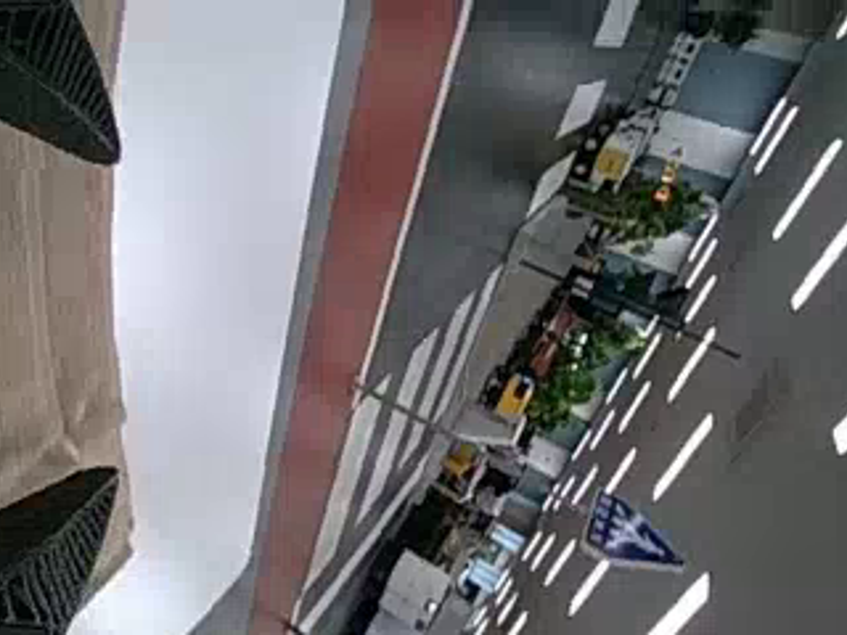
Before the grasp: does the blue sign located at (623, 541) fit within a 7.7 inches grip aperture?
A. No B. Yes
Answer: A
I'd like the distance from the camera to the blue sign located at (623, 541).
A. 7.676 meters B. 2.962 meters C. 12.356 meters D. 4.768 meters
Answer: B
